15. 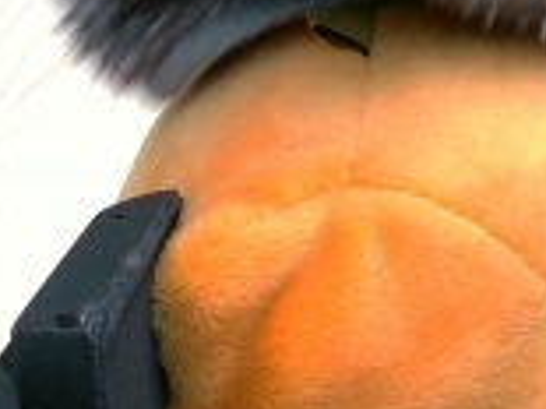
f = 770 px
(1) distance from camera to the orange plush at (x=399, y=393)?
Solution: 79 millimeters
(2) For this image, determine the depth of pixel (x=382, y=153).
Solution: 104 millimeters
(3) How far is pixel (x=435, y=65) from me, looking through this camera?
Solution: 109 millimeters
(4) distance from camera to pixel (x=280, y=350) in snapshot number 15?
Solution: 82 millimeters
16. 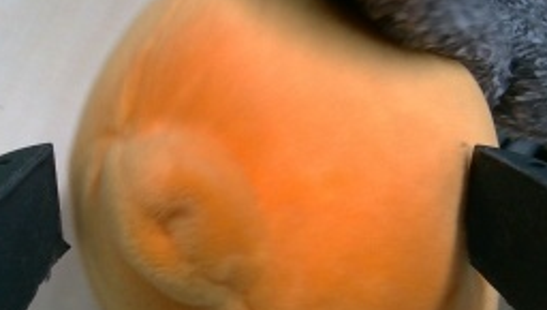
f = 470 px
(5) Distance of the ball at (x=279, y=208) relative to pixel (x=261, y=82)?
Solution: 24 millimeters
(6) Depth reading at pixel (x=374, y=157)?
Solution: 91 millimeters
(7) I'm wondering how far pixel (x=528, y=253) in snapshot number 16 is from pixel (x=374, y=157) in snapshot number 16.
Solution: 29 millimeters
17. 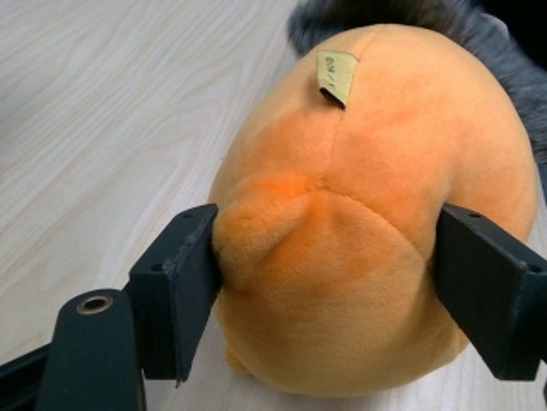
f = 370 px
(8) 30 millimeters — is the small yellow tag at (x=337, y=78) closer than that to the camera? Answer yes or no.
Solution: No
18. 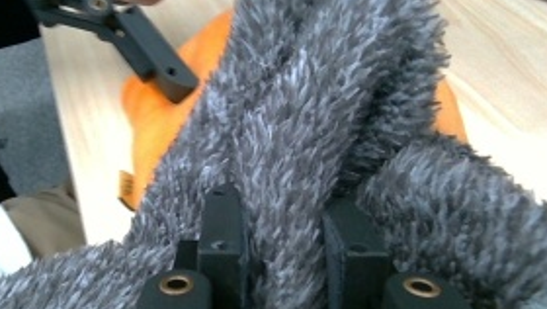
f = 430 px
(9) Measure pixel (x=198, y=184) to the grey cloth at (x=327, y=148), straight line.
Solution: 29 millimeters
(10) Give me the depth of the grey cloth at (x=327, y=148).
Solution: 82 millimeters
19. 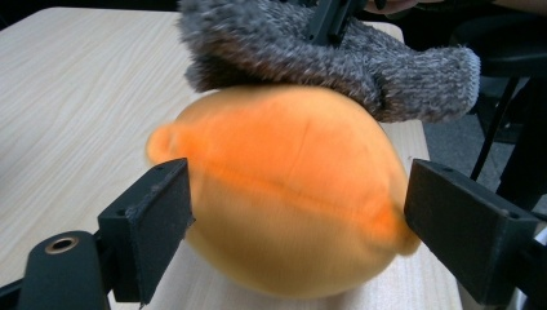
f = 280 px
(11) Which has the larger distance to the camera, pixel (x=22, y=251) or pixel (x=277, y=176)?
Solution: Pixel (x=22, y=251)
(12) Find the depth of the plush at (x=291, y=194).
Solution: 104 millimeters
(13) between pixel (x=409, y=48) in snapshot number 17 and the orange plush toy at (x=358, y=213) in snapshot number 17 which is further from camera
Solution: Pixel (x=409, y=48) in snapshot number 17
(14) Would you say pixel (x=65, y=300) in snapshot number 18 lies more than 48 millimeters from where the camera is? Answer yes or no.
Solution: Yes
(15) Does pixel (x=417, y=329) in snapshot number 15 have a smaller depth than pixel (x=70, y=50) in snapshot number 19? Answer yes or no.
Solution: Yes
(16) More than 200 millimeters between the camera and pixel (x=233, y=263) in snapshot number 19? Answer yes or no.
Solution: No
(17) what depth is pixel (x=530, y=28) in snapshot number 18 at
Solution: 271 millimeters
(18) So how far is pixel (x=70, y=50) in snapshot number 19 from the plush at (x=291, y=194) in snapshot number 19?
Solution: 429 millimeters
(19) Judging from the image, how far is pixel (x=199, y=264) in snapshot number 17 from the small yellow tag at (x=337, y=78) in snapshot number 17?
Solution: 51 millimeters
